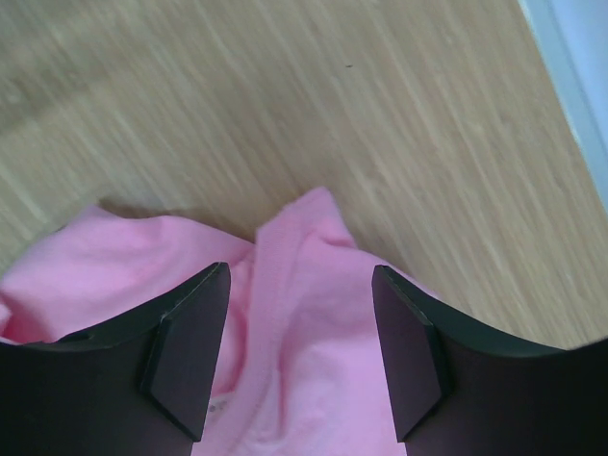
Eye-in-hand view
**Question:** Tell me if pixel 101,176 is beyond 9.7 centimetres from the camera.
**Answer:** Yes

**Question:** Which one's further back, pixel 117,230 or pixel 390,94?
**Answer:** Pixel 390,94

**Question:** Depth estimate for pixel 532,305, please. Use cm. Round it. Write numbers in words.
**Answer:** Thirty centimetres

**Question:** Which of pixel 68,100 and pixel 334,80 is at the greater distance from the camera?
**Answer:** Pixel 334,80

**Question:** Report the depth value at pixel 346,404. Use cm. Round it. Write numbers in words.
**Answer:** Twenty-two centimetres

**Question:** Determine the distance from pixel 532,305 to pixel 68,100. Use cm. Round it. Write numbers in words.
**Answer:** Thirty-six centimetres

